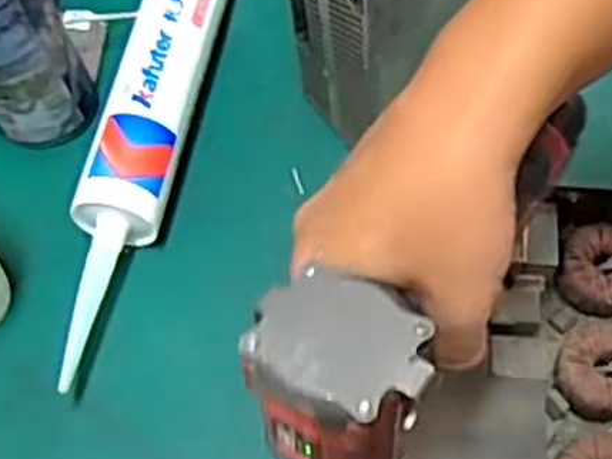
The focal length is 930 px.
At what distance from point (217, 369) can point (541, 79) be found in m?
0.285

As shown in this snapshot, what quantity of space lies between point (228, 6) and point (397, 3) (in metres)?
0.205

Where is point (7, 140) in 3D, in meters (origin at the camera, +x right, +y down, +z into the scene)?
(-0.176, -0.051, 0.595)

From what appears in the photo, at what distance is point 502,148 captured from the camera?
316 millimetres

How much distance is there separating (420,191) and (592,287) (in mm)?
227

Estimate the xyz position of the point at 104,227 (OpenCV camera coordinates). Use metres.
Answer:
(-0.111, 0.000, 0.545)

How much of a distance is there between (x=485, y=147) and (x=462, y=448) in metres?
0.197

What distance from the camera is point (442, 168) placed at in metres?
0.320

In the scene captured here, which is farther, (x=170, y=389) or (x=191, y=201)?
(x=191, y=201)

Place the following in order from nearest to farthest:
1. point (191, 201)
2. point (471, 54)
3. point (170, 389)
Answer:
point (471, 54), point (170, 389), point (191, 201)

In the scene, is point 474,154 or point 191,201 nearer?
point 474,154

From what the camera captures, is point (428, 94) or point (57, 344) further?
point (57, 344)

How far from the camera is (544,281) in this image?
514mm

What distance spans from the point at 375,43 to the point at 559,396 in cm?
20.8

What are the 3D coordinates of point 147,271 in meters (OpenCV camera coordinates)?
(-0.091, 0.026, 0.562)

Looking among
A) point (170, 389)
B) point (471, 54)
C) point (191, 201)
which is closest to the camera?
point (471, 54)

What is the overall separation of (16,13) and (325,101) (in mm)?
175

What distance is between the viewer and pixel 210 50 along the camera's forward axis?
0.606m

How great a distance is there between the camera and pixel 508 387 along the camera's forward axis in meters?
0.468

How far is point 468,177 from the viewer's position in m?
0.320

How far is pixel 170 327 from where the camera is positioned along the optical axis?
542 millimetres

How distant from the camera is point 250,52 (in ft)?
2.097

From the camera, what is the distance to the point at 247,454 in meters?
0.502
